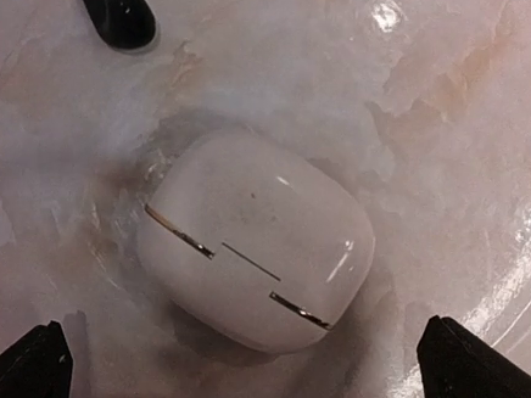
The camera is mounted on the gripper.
fingers to the black earbud how far
Report lengths in cm. A rough figure will do. Digits only.
9
For this frame, decide whether the end effector is aligned with the white charging case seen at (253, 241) to within 1 cm.
Nope
